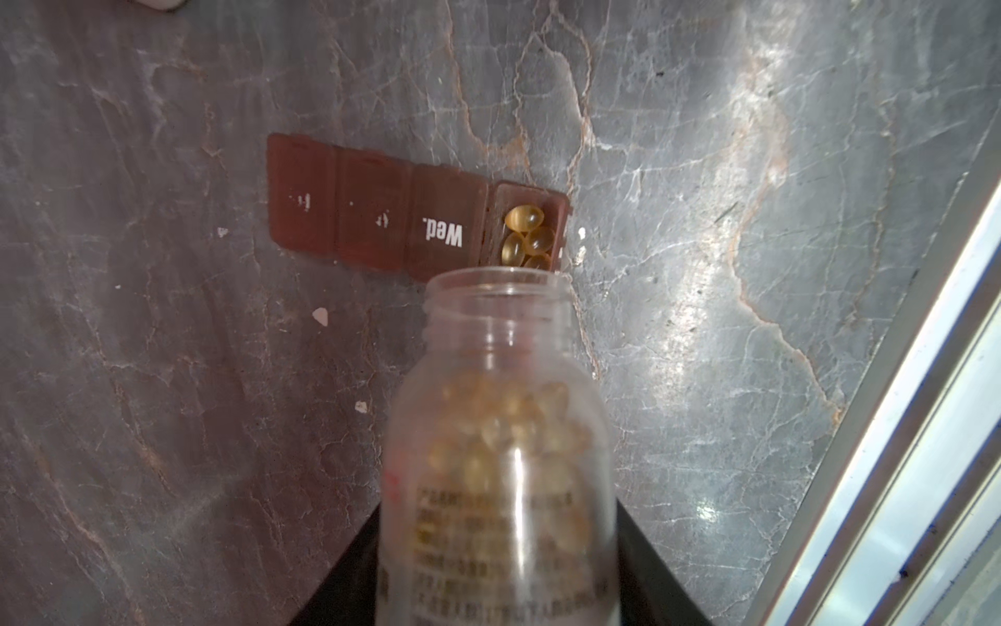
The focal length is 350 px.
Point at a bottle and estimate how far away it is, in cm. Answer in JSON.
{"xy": [498, 494], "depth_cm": 5.7}
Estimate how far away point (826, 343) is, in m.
0.14
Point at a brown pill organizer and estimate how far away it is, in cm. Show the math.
Position in the image: (377, 212)
Edges: (269, 188), (561, 250)
Size in the image = sqrt((561 - 269)**2 + (250 - 188)**2) = 299 px
Physical size ~ 11.3 cm
Depth = focal length * physical size / size in the image = 350 * 11.3 / 299 = 13.2 cm
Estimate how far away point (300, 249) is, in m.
0.14
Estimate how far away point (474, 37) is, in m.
0.13
